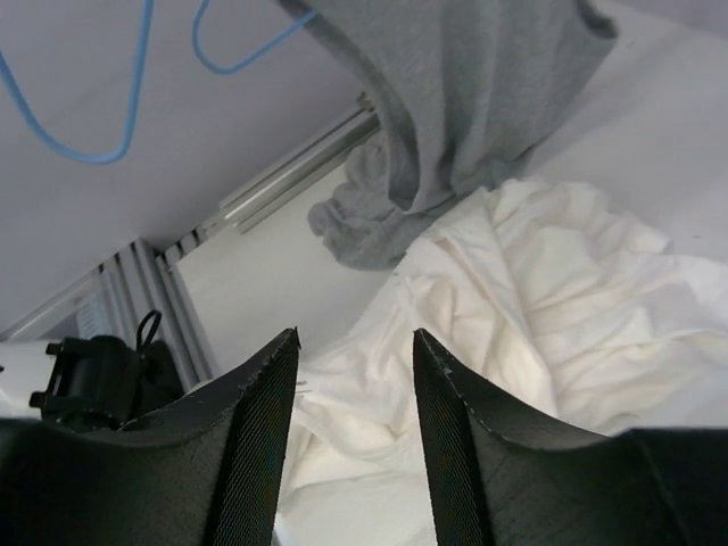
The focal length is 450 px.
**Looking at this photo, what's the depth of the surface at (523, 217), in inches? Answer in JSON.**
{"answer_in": 16.2}

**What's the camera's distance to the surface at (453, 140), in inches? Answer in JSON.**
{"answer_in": 17.4}

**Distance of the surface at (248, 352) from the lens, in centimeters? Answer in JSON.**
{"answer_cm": 52.0}

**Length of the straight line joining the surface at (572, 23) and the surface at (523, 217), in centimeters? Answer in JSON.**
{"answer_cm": 17.0}

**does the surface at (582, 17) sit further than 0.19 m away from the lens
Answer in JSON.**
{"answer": true}

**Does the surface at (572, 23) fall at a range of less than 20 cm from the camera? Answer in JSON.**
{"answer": false}

